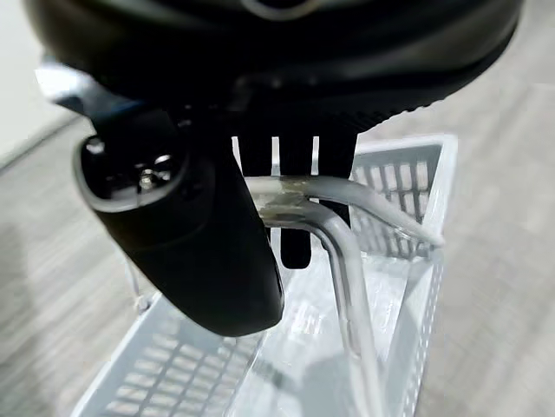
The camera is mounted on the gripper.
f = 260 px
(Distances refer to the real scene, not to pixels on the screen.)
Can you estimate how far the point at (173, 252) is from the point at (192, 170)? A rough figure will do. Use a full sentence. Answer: A string stretched from the point at (192, 170) to the point at (173, 252) would measure 2 centimetres.
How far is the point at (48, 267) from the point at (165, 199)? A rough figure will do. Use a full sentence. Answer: As the crow flies, the point at (48, 267) to the point at (165, 199) is 141 centimetres.
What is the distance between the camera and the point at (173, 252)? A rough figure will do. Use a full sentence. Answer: The point at (173, 252) is at a depth of 7 centimetres.
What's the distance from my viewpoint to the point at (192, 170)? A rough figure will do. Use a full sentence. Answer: The depth of the point at (192, 170) is 6 centimetres.
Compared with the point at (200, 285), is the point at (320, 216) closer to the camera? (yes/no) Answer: No.
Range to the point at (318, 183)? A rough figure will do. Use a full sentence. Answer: Relative to the camera, the point at (318, 183) sits at a depth of 10 centimetres.
